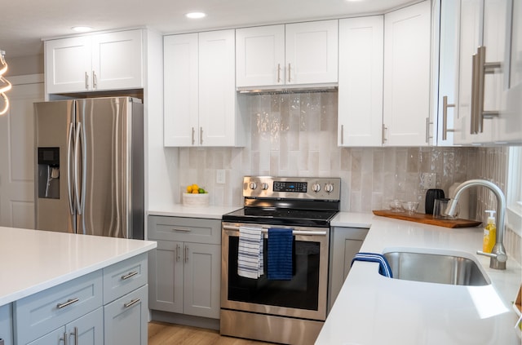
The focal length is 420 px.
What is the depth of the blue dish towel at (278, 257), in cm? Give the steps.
Endpoints: (280, 227), (279, 280)
Actual span ~ 35.9 cm
Apparent span = sqrt((280 - 279)**2 + (280 - 227)**2) = 53 px
Distance from the camera = focal length * actual span / apparent span = 420 * 35.9 / 53 = 284.5 cm
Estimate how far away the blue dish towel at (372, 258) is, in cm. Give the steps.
Endpoints: (351, 261), (392, 274)
Actual span ~ 17.8 cm
Apparent span = sqrt((392 - 351)**2 + (274 - 261)**2) = 43 px
Distance from the camera = focal length * actual span / apparent span = 420 * 17.8 / 43 = 173.9 cm
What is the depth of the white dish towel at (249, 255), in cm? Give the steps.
Endpoints: (252, 226), (250, 278)
Actual span ~ 36.4 cm
Apparent span = sqrt((252 - 250)**2 + (278 - 226)**2) = 52 px
Distance from the camera = focal length * actual span / apparent span = 420 * 36.4 / 52 = 294.0 cm
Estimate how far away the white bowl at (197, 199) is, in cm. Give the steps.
Endpoints: (182, 199), (209, 199)
Actual span ~ 22.8 cm
Apparent span = 209 - 182 = 27 px
Distance from the camera = focal length * actual span / apparent span = 420 * 22.8 / 27 = 354.7 cm
